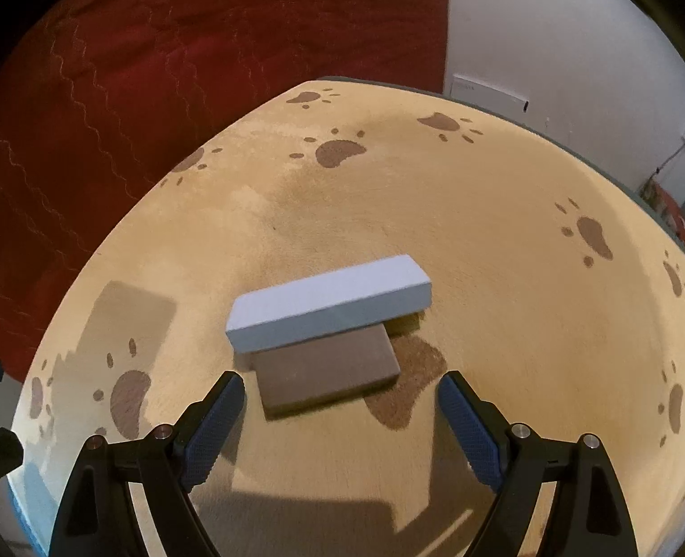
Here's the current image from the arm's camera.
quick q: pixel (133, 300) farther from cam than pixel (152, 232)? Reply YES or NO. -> NO.
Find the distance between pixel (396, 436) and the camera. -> 10.4 centimeters.
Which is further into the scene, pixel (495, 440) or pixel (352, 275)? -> Pixel (352, 275).
